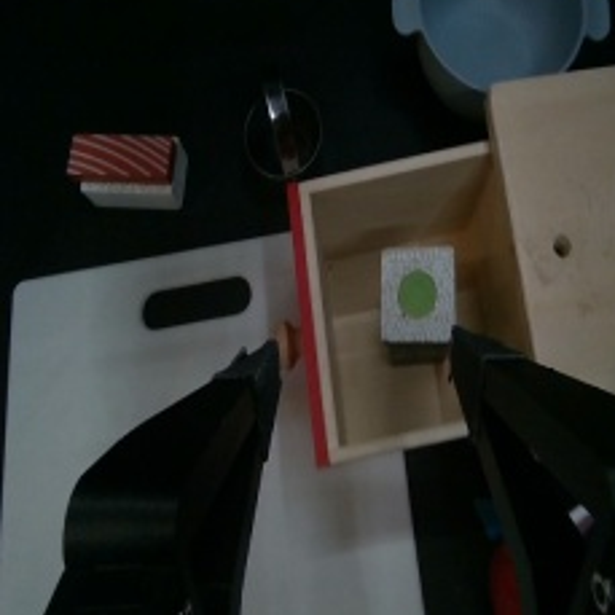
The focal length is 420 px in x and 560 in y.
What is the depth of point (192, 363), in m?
0.294
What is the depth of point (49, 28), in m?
0.342
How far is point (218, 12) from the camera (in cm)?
34.8
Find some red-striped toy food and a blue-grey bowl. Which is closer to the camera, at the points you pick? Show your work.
Red-striped toy food: at (127, 165), depth ≈ 29.7 cm
Blue-grey bowl: at (503, 20), depth ≈ 34.5 cm
Compare the depths: 29.7 < 34.5
Closer to the camera: red-striped toy food
